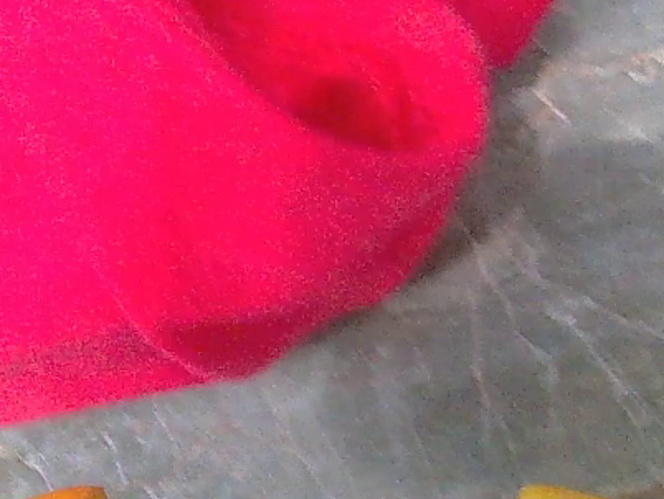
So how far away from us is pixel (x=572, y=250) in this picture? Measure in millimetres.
~109 mm
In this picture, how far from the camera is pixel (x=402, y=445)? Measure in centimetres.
~12.2 cm
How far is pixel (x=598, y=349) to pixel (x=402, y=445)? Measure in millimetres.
~40 mm
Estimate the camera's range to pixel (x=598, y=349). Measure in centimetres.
~10.9 cm
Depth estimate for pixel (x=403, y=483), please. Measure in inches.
~4.8 in
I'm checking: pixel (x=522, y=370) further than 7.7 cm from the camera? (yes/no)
Yes
